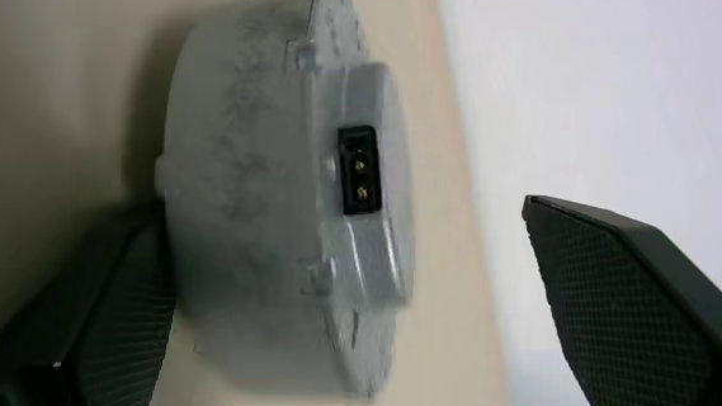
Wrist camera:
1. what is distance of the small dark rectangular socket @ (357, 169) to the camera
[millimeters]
81 millimeters
